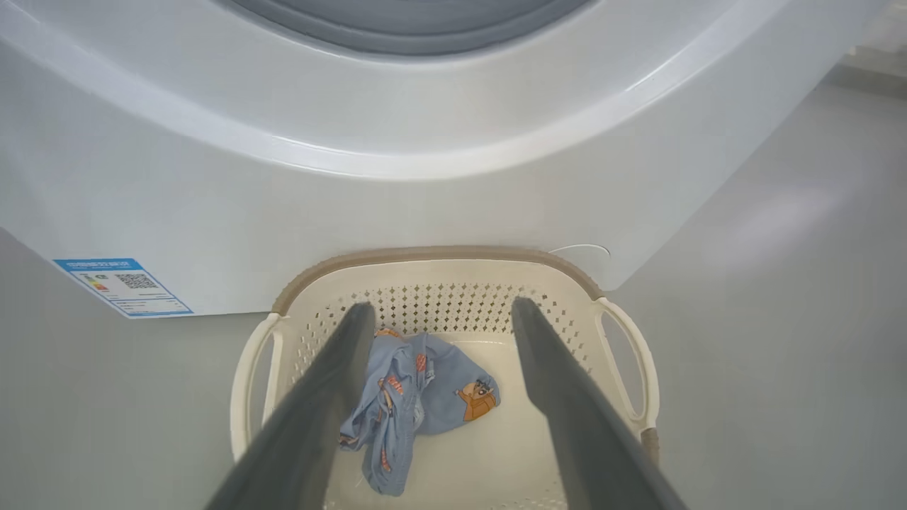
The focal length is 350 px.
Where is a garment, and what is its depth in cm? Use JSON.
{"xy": [419, 396], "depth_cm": 36.5}
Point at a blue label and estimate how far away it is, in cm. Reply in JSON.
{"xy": [120, 287], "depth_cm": 32.1}
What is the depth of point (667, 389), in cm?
44.0
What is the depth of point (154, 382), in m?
0.382
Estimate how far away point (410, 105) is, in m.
0.234
